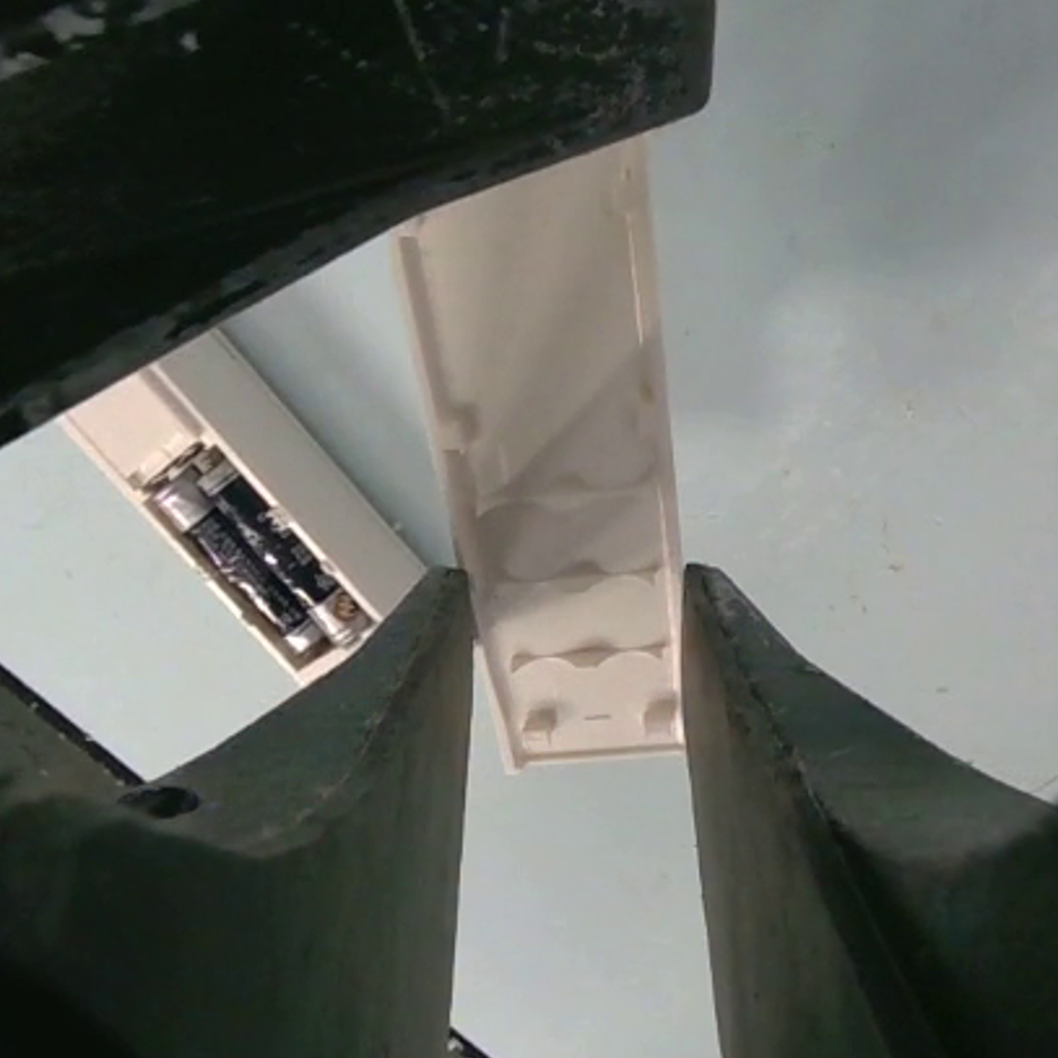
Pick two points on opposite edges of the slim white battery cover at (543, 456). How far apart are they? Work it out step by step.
Actual size ≈ 2.8 cm
Edge pixels: (441, 465), (669, 446)
Apparent size = sqrt((669 - 441)^2 + (465 - 446)^2) = 229 px
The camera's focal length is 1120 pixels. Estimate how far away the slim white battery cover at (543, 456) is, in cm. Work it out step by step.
Distance from the camera = focal length * actual size / apparent size = 1120 * 2.8 / 229 = 13.7 cm
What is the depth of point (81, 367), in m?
0.08
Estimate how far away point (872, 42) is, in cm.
16.2
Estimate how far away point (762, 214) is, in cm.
17.8
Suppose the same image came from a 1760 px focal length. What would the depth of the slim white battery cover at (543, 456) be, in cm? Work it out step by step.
Distance from the camera = focal length * actual size / apparent size = 1760 * 2.8 / 229 = 21.5 cm
